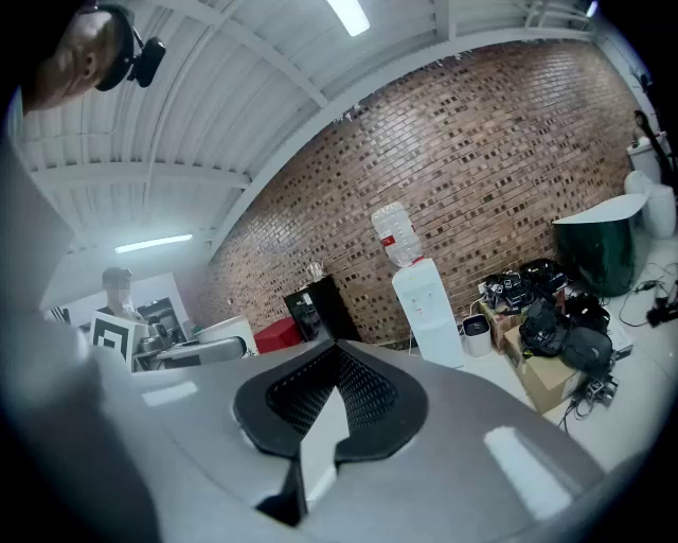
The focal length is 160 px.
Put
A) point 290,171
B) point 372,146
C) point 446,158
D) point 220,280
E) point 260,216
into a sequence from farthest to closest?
point 220,280
point 260,216
point 290,171
point 372,146
point 446,158

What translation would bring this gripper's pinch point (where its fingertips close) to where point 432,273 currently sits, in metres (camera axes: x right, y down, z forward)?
(0.568, -0.030, 0.775)

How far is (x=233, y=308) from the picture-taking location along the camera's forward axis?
9.866 ft

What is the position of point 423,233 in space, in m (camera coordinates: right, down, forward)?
(0.689, -0.291, 1.211)

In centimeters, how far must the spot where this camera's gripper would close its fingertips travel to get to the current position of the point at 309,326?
144.4

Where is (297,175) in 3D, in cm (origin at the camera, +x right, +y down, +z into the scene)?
(-46.9, -104.7, 161.0)

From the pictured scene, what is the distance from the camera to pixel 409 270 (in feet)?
3.233

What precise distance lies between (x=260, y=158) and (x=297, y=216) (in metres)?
1.120

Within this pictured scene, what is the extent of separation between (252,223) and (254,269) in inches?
27.89

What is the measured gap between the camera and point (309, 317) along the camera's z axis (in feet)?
4.641

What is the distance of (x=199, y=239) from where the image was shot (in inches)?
103.41

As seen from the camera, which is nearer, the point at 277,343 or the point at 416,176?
the point at 416,176

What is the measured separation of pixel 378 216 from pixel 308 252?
986mm

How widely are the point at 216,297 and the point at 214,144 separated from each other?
3428mm

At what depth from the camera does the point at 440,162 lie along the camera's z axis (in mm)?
1006

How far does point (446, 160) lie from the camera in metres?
0.977

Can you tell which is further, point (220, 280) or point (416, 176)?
point (220, 280)

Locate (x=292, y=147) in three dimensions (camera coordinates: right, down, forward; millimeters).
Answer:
(-532, -1397, 1548)

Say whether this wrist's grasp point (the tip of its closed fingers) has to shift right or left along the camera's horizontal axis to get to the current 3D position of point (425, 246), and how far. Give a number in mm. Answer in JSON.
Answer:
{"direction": "right", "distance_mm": 720}

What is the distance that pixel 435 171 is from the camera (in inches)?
40.92

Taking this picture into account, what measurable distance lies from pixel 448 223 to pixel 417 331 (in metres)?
0.863

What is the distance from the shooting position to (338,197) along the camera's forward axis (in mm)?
1465

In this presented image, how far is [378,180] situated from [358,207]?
294 millimetres

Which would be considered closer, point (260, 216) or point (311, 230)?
point (311, 230)

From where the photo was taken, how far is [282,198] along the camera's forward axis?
177.0cm

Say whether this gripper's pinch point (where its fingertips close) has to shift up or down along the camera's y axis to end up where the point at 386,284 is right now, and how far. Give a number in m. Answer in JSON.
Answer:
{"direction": "down", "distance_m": 0.091}

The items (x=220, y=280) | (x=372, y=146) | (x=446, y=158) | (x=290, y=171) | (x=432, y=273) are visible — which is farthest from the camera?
(x=220, y=280)
